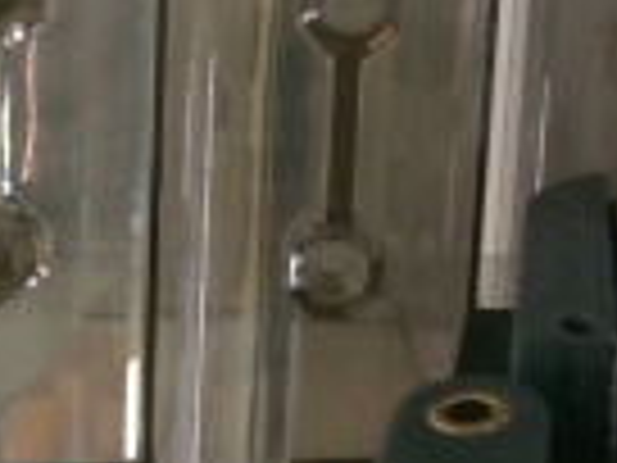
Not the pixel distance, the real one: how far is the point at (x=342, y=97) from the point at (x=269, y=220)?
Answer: 1.5 centimeters.
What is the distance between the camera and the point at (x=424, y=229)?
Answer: 10.4 centimeters.
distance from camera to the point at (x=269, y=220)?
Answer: 10.5 centimeters.
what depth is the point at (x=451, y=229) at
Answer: 10.4 centimeters.
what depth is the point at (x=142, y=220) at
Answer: 10.4 centimeters.
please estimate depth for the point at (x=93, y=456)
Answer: 10.9 centimeters.
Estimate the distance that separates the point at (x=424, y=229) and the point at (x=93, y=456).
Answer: 4.0 centimeters.
